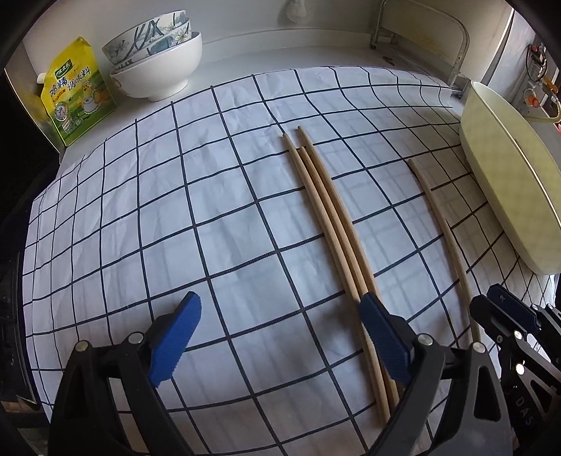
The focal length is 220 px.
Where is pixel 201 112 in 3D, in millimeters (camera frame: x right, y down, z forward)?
(-82, -122, 192)

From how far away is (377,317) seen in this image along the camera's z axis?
0.089 m

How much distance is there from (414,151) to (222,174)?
0.186 m

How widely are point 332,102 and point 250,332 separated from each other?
0.233 metres

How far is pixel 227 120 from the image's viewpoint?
191mm

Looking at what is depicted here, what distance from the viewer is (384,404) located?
0.088 m

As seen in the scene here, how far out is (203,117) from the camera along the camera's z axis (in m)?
0.191

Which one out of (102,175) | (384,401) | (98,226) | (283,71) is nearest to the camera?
(384,401)

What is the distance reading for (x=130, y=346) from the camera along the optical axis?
0.199 ft

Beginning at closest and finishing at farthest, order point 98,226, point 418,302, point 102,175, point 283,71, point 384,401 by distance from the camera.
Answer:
point 384,401 < point 418,302 < point 98,226 < point 102,175 < point 283,71

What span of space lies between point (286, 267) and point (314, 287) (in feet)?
0.070

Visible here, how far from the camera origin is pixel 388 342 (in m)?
0.074

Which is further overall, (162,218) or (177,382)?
(162,218)

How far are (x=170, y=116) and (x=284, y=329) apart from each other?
22.8 cm

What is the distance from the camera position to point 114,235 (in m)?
0.143

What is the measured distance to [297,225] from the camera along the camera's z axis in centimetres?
14.4

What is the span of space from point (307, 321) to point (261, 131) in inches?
6.40

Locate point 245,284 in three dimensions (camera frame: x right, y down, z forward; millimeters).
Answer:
(-21, 34, 127)

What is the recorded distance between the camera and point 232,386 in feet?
0.326

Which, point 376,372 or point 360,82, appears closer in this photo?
point 376,372

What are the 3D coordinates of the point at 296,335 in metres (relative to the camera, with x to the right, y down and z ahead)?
(0.010, 0.062, 0.114)

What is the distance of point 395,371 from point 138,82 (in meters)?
0.341

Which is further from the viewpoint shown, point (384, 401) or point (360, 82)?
point (360, 82)
